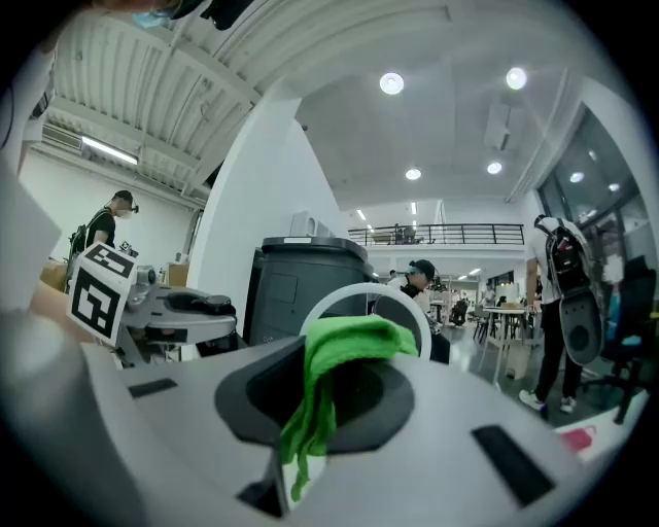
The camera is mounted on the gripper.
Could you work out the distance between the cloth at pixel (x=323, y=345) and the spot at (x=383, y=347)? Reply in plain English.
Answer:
Between the cloth at pixel (x=323, y=345) and the spot at (x=383, y=347), the distance is 3.1 centimetres.
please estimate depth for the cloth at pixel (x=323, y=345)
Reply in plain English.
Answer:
From the viewpoint of this photo, the cloth at pixel (x=323, y=345) is 7.6 centimetres away.
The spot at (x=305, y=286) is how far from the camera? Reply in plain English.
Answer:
In this image, the depth of the spot at (x=305, y=286) is roughly 64.9 centimetres.
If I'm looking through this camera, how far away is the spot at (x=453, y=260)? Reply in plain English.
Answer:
The camera sees the spot at (x=453, y=260) at a depth of 437.3 centimetres.
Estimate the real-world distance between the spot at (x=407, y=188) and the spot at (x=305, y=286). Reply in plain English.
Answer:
The real-world distance between the spot at (x=407, y=188) and the spot at (x=305, y=286) is approximately 598.1 centimetres.
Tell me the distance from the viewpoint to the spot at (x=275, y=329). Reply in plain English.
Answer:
The picture puts the spot at (x=275, y=329) at a depth of 65.4 centimetres.
